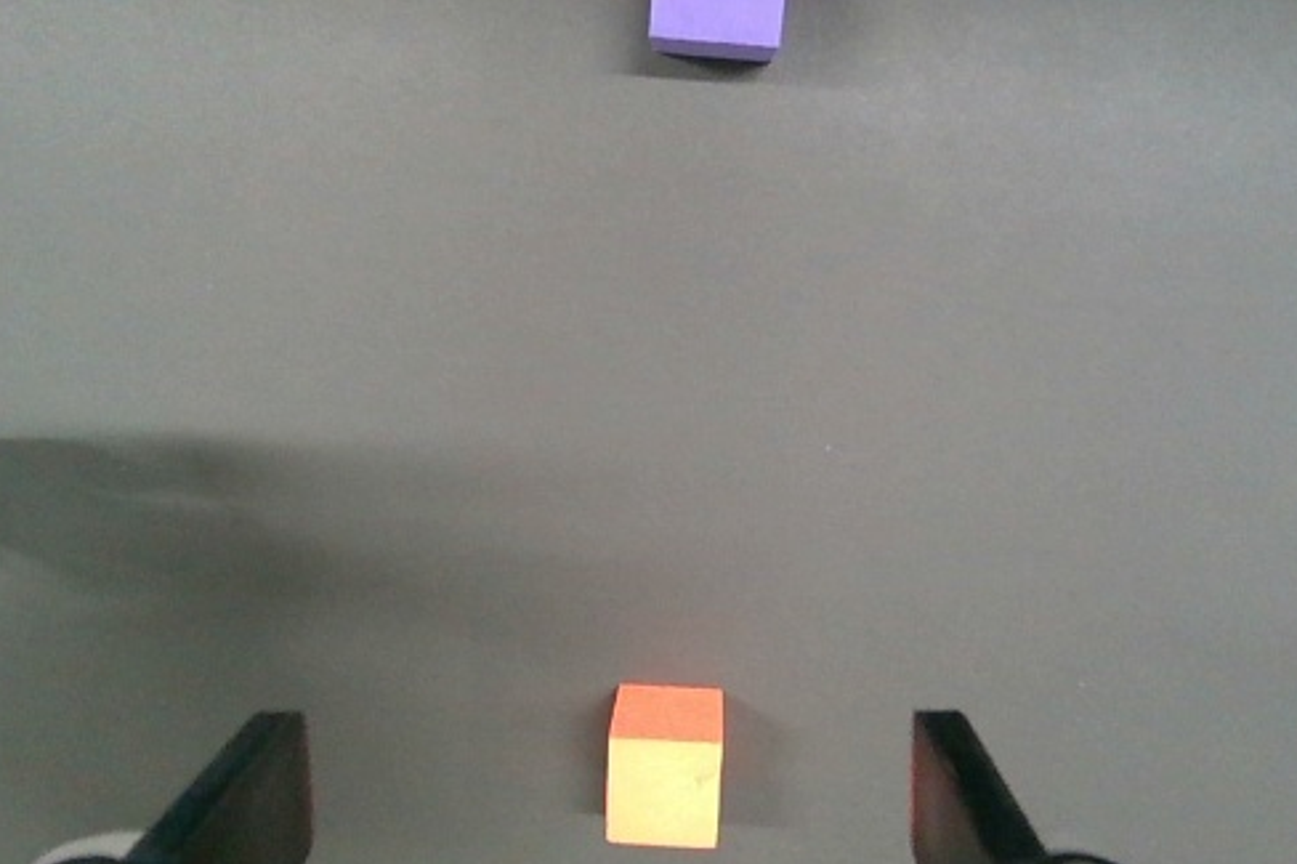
Operator: Grasp planning: width of the orange block?
Robot: In reality, the orange block is 6.0 centimeters wide.
Operator: So how far away from us is the orange block in this picture?
Robot: The camera depth at the orange block is 54.2 centimeters.
